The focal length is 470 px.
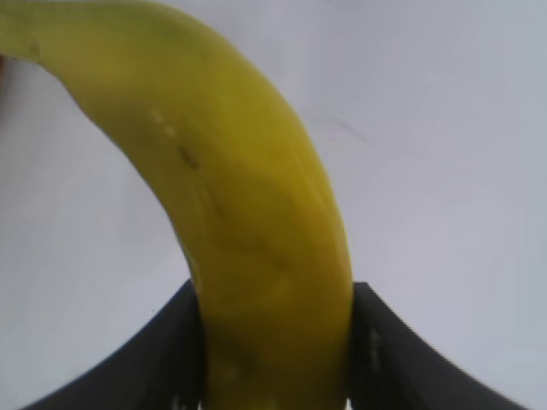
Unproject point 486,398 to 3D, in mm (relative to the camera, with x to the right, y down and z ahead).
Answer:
(32, 29, 72)

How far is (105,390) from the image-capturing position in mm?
72

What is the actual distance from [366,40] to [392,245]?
0.140 metres

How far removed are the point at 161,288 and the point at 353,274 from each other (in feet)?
0.422

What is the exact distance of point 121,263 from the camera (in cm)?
31.1

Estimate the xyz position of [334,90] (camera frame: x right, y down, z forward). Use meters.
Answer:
(0.041, -0.077, 0.313)

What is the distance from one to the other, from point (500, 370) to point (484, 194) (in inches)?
4.77

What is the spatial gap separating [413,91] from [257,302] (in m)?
0.258

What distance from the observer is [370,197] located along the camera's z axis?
0.314 m

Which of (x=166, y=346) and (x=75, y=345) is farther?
(x=75, y=345)

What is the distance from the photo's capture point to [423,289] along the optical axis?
31.9 centimetres

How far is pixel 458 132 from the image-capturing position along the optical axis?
31.6cm

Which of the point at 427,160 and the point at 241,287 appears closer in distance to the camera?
the point at 241,287

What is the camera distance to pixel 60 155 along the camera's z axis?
306 mm

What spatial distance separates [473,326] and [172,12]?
11.50 inches

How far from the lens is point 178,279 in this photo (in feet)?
1.028

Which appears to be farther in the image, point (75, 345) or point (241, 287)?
point (75, 345)

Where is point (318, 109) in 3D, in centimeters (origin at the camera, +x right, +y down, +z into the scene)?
(3.0, -6.4, 31.2)

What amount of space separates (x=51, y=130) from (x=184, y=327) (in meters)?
0.257

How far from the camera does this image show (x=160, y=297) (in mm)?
314

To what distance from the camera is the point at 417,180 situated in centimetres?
31.5
